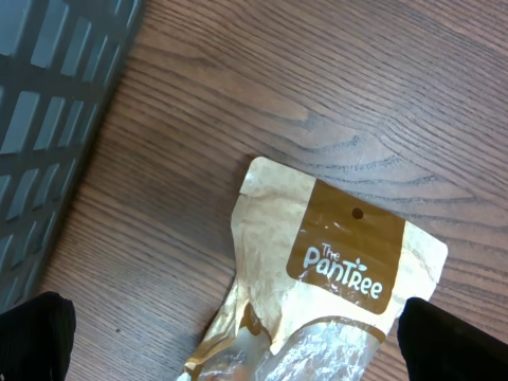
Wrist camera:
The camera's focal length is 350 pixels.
1. Would a leftward sideways sweep of the gripper, in the camera's view, be the direction that could clip the brown Pantree pouch @ [336, 259]?
No.
2. Of the two upright gridlines in a rule-of-thirds overlay, which one, right or left, is more distant from the grey plastic basket @ [6, 64]?
Right.
